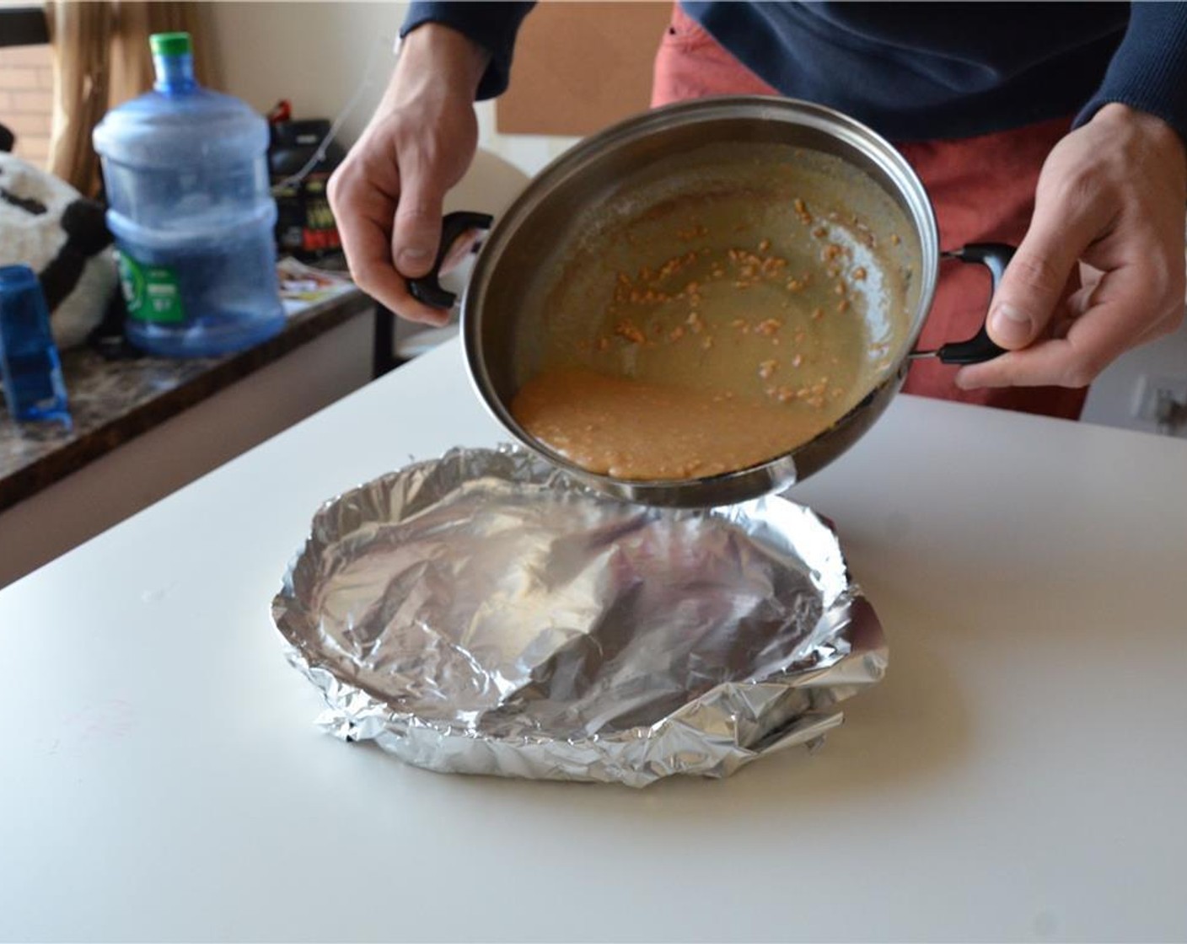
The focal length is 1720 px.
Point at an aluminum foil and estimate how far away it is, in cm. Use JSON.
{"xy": [571, 622], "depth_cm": 90.1}
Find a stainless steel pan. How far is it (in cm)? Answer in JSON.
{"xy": [654, 179], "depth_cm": 96.5}
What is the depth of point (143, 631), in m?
0.880
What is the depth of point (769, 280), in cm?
94.1
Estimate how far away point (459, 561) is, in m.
0.955
